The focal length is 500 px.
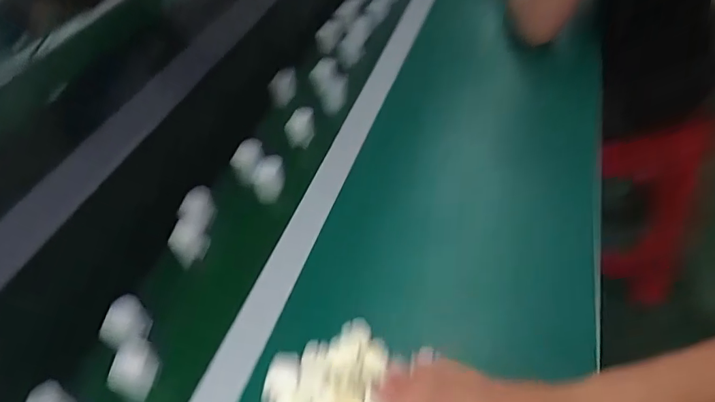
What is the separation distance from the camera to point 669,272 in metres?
1.281

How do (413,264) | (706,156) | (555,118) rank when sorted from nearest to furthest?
(555,118) → (413,264) → (706,156)

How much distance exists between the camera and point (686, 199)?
4.020ft

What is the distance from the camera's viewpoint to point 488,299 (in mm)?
1157

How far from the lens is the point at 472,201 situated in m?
1.045

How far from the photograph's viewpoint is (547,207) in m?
1.102

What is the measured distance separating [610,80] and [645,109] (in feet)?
0.361

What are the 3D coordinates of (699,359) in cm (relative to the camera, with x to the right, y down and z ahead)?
(26.6, 12.3, 38.9)

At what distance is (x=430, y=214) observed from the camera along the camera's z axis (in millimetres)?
1026

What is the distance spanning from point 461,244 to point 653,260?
0.532m

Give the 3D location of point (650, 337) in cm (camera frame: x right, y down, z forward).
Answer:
(76.5, 35.6, 130.5)

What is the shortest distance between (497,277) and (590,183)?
288 mm

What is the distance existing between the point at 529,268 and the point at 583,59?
18.91 inches

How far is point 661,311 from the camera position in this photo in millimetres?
1293

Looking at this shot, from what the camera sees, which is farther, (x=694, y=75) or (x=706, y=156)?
(x=706, y=156)

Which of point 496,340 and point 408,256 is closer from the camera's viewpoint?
point 408,256

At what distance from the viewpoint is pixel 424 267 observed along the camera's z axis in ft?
3.586

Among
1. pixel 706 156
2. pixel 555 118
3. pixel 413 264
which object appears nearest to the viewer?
pixel 555 118

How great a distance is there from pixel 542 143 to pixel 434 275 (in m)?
0.364

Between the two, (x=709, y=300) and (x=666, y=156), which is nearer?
(x=666, y=156)

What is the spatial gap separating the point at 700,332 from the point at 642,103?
73.3 centimetres

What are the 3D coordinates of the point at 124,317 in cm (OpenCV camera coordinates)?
(-22.6, 11.3, 48.6)

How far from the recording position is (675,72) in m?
0.956
